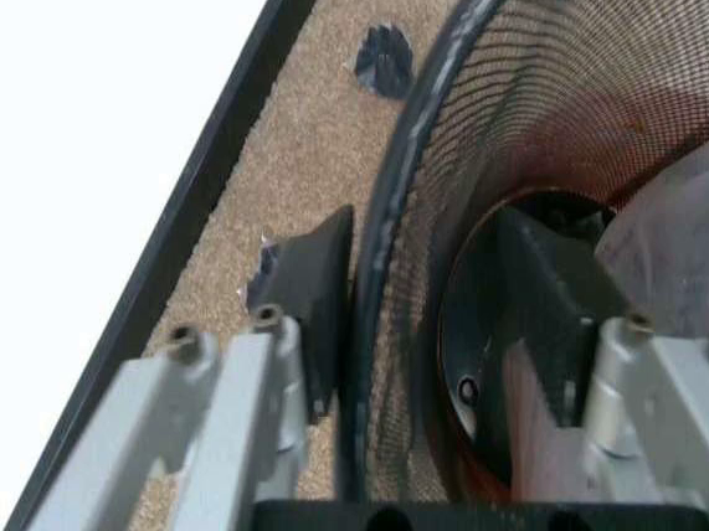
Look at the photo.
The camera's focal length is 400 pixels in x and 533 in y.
[request] I'm curious how wide the small dark scrap at pixel (385, 58) is. Reply in plain English.
[reply] 5.1 cm or so.
